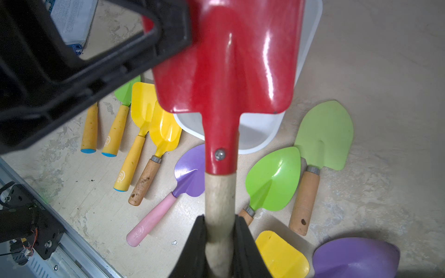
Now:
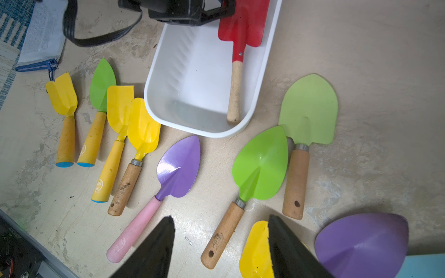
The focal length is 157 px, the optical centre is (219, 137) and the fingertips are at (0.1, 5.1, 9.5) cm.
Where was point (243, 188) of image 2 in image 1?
[254, 198]
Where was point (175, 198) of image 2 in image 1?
[189, 197]
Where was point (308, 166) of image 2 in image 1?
[317, 188]
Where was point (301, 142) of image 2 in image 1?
[313, 165]
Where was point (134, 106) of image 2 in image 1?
[158, 106]
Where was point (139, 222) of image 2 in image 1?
[156, 214]
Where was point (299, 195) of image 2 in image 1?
[306, 215]
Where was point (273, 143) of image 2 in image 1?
[287, 162]
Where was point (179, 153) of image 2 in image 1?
[197, 156]
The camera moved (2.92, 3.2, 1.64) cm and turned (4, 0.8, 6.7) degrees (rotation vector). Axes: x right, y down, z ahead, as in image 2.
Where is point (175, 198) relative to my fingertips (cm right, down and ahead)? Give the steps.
Match in image 1: (189, 197)
Lens distortion: small
With the camera's turn undone = (189, 197) rotated by (-4, -0.8, -6.7) degrees = (194, 213)
Parallax in x = 194 - 175 = 19 px
Pixels from centre = 194 - 219 = -25 px
Depth = (focal length × move right - pixels from centre × move ahead) / parallax = (157 × 2.92 - (-25) × 1.64) / 19 = (458.44 - (-41)) / 19 = 499.44 / 19 = 26.3 cm
Right of the camera ≈ -7.4 cm
Down from the camera ≈ 9.6 cm
From the fingertips = (right, down, depth) - fingertips = (-7.4, 9.6, 26.3) - (0.1, 5.1, 9.5) = (-7.5, 4.5, 16.8) cm
Between the fingers? no
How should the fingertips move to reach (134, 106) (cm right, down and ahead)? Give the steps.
Match in image 1: (158, 106)
Lens distortion: small
With the camera's turn undone = (158, 106) rotated by (-4, -0.8, -6.7) degrees = (154, 124)
Parallax in x = 154 - 134 = 20 px
Pixels from centre = 154 - 219 = -65 px
Depth = (focal length × move right - pixels from centre × move ahead) / parallax = (157 × 2.92 - (-65) × 1.64) / 20 = (458.44 - (-106.6)) / 20 = 565.04 / 20 = 28.3 cm
Right of the camera ≈ -15.4 cm
Down from the camera ≈ -5.2 cm
From the fingertips = (right, down, depth) - fingertips = (-15.4, -5.2, 28.3) - (0.1, 5.1, 9.5) = (-15.5, -10.3, 18.8) cm
Between the fingers? no
